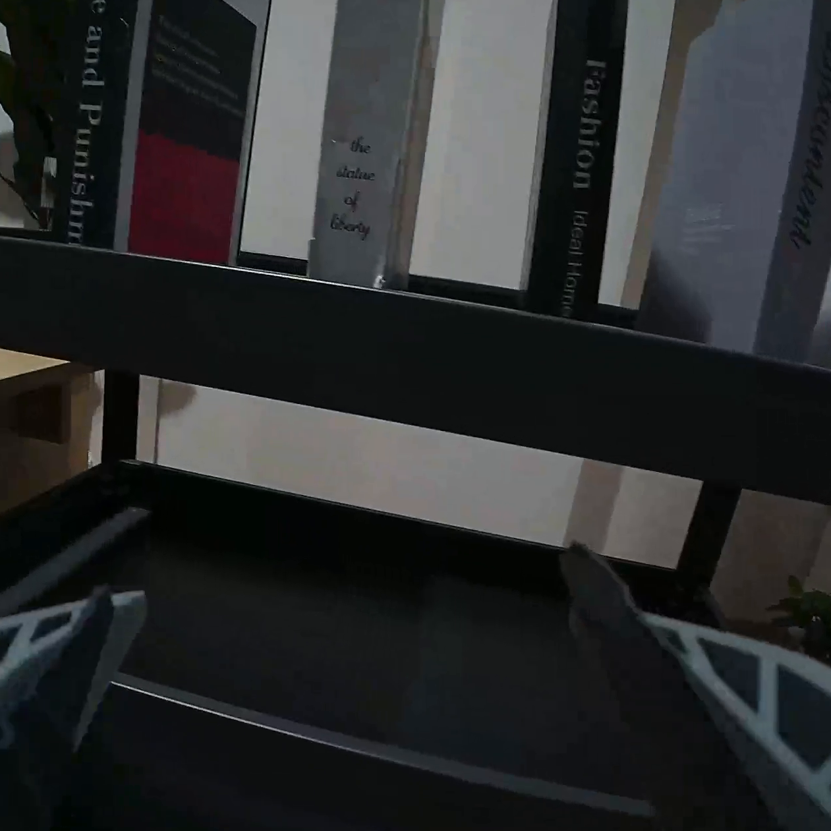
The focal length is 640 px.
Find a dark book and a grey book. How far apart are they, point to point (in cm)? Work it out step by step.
Dark book: pixel (592, 1), depth: about 27.2 cm
Grey book: pixel (767, 111), depth: about 27.4 cm
Offset in the image plane: about 9.7 cm
Depth offset = 27.4 - 27.2 = 0.2 cm
Total distance = sqrt(offset in the image plane^2 + depth offset^2) = sqrt(9.7^2 + 0.2^2) = 9.7 cm
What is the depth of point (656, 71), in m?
1.423
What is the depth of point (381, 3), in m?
0.283
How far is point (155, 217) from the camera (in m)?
0.404
